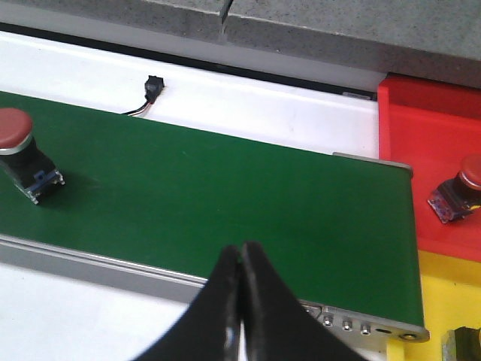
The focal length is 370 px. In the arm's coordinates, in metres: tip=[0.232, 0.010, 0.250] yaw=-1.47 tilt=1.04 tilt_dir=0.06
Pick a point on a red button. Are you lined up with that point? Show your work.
Red button: at (22, 154)
Where the gripper would land if lowered vertically: below the picture
Offset right in the picture ≈ -0.158 m
Offset up in the picture ≈ 0.138 m
Picture right, in the arm's axes = (cos(yaw), sin(yaw)) = (cos(-1.47), sin(-1.47)) = (0.101, -0.995)
Picture up, in the arm's axes = (-sin(yaw), cos(yaw)) = (0.995, 0.101)
Move = offset right * picture right + offset up * picture up = -0.158 * (0.101, -0.995) + 0.138 * (0.995, 0.101) = (0.121, 0.171) m
Goal = tip + move = (0.232, 0.010) + (0.121, 0.171) = (0.353, 0.181) m
Distance to move = sqrt(0.121^2 + 0.171^2) = 0.209 m
Lined up (within 0.02 m)? 0.209 >= 0.02, so no
